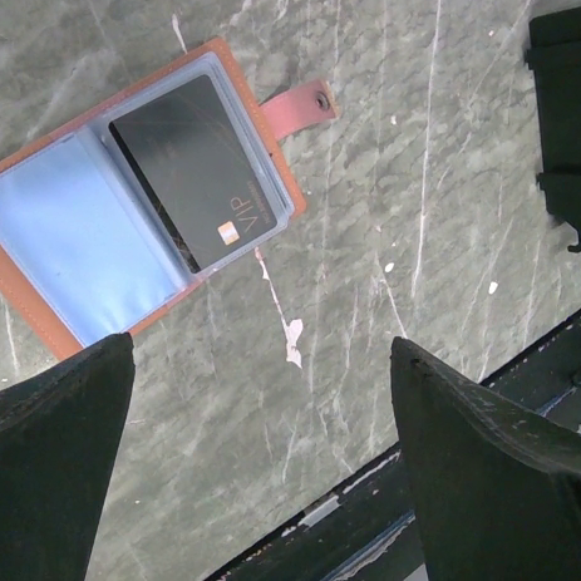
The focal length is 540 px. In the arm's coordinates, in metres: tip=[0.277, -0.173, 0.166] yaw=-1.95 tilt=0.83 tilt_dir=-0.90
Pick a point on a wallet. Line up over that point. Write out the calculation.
Wallet: at (97, 223)
Going straight down, the gripper lands at: (135, 270)
Error right in the picture: about -0.017 m
Error up in the picture: about 0.023 m
Picture right, in the arm's axes = (cos(yaw), sin(yaw)) = (cos(-1.95), sin(-1.95)) = (-0.370, -0.929)
Picture up, in the arm's axes = (-sin(yaw), cos(yaw)) = (0.929, -0.370)
Move = error right * picture right + error up * picture up = -0.017 * (-0.370, -0.929) + 0.023 * (0.929, -0.370) = (0.028, 0.007) m
New position = tip + move = (0.277, -0.173) + (0.028, 0.007) = (0.305, -0.166) m
Length of the move = sqrt(0.028^2 + 0.007^2) = 0.029 m
Lined up before moving (within 0.02 m)? 0.029 >= 0.02, so no
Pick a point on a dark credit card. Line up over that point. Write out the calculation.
Dark credit card: at (178, 141)
Going straight down, the gripper lands at: (135, 270)
Error right in the picture: about 0.021 m
Error up in the picture: about 0.062 m
Picture right, in the arm's axes = (cos(yaw), sin(yaw)) = (cos(-1.95), sin(-1.95)) = (-0.370, -0.929)
Picture up, in the arm's axes = (-sin(yaw), cos(yaw)) = (0.929, -0.370)
Move = error right * picture right + error up * picture up = 0.021 * (-0.370, -0.929) + 0.062 * (0.929, -0.370) = (0.050, -0.042) m
New position = tip + move = (0.277, -0.173) + (0.050, -0.042) = (0.327, -0.215) m
Length of the move = sqrt(0.050^2 + (-0.042)^2) = 0.065 m
Lined up before moving (within 0.02 m)? 0.065 >= 0.02, so no
